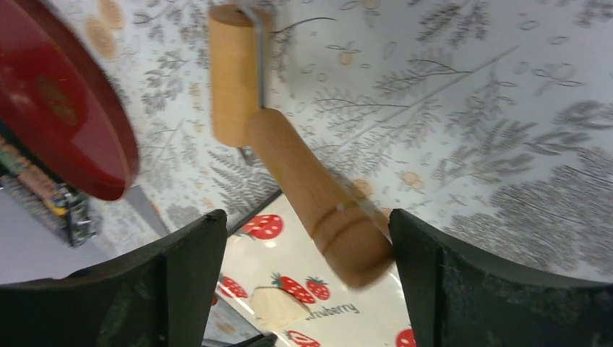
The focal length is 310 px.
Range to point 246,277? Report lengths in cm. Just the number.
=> 45.5
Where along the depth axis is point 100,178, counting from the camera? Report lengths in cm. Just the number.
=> 48.8
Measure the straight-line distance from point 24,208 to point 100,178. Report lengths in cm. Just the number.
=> 35.8
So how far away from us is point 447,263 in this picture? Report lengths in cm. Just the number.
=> 8.8
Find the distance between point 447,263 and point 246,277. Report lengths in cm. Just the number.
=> 40.8
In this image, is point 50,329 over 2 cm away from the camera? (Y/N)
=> Y
